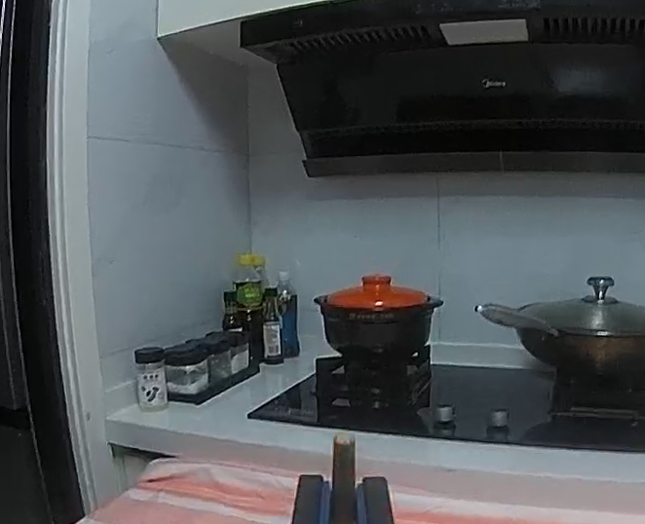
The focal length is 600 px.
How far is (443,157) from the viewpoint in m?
1.33

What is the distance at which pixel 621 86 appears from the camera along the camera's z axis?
39.60 inches

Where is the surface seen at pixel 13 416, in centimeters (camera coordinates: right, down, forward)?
(-62.8, 29.5, 106.5)

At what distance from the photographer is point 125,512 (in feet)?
2.48

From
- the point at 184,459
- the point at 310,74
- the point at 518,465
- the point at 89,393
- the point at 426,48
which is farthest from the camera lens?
the point at 310,74

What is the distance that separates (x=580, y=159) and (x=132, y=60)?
0.95 meters

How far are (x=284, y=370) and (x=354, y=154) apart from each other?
503mm

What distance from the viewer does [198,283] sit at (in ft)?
4.25

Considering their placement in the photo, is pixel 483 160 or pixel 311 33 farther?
pixel 483 160

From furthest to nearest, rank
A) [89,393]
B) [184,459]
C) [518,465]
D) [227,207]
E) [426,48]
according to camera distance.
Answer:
1. [227,207]
2. [426,48]
3. [89,393]
4. [184,459]
5. [518,465]

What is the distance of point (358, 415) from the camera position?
99.1 cm

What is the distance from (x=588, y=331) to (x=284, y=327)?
75.3 centimetres

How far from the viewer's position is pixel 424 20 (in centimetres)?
97.0

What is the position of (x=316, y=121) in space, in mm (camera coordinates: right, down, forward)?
(-14, -304, 1271)

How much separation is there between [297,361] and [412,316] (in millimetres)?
410

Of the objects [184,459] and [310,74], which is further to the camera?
[310,74]

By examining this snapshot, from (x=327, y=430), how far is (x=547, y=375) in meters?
0.51

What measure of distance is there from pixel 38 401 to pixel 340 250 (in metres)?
0.77

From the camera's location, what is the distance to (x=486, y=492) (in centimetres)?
73.9

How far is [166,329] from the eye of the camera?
1.19 m

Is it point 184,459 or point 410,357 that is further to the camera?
point 410,357

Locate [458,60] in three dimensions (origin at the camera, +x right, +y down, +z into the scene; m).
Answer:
(0.260, -0.397, 1.104)

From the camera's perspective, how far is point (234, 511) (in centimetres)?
75.9
